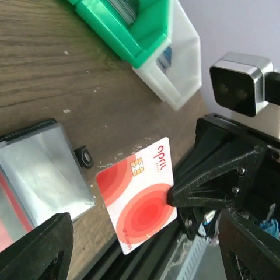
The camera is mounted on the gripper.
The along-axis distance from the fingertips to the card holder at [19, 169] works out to 9.4cm.
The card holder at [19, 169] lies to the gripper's left.
